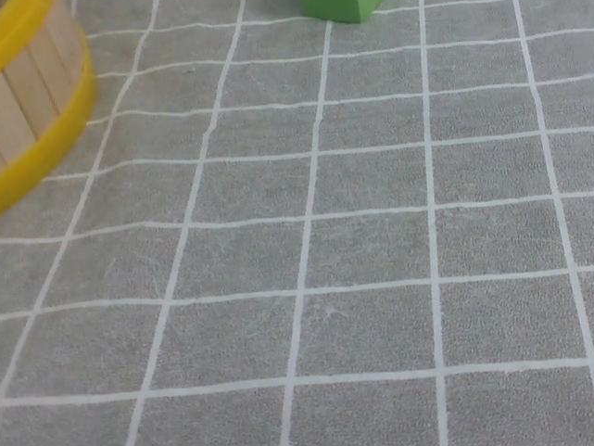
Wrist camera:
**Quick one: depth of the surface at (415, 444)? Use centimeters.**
The surface at (415, 444) sits about 25.3 centimeters away.

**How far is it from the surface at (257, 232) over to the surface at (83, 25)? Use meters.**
Somewhere around 0.217 meters.

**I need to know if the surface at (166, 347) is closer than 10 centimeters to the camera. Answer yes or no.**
no

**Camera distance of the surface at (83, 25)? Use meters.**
0.491 meters.

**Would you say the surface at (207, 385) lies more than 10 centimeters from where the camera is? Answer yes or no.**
yes

